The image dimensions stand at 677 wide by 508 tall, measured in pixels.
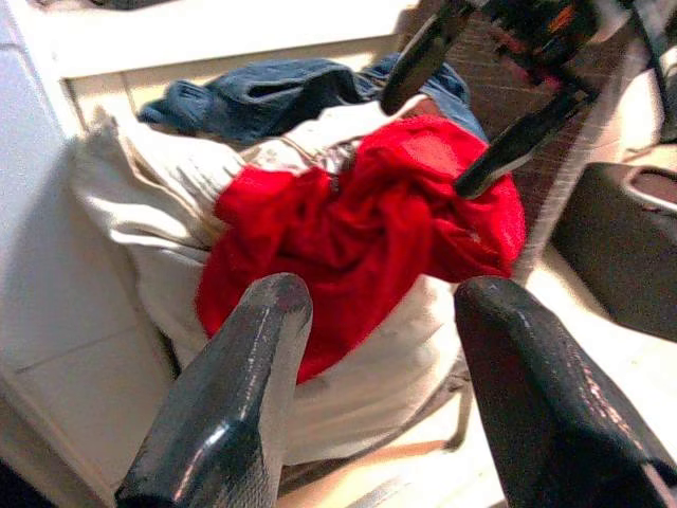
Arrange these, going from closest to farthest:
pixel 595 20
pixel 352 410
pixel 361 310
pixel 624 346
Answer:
pixel 595 20 → pixel 361 310 → pixel 352 410 → pixel 624 346

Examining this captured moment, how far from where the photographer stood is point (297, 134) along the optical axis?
1.172 ft

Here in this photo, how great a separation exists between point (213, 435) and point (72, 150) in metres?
0.350

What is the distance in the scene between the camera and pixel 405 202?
0.944 ft

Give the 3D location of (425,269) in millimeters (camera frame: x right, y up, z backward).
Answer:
(59, -12, -306)

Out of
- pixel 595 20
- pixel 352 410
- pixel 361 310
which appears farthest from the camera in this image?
pixel 352 410

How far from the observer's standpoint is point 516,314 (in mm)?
74

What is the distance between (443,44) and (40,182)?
0.310m

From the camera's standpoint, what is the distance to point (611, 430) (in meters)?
0.056

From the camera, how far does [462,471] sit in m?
0.788

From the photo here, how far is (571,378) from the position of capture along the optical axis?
61 mm

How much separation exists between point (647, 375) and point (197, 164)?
102.5 cm

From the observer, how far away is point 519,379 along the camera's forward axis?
68 millimetres

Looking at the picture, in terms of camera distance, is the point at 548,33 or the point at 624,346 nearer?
the point at 548,33

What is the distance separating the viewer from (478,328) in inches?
3.44

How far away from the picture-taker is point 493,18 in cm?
20.9

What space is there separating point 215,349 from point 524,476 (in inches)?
2.11

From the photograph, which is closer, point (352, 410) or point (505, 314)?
point (505, 314)

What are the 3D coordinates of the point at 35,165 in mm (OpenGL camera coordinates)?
(-231, 66, -323)

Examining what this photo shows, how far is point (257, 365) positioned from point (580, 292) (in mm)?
1181

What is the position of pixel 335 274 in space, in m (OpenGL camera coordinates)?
(-0.004, -0.014, -0.281)

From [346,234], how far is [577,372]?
8.90 inches

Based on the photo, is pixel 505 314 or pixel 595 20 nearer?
pixel 505 314
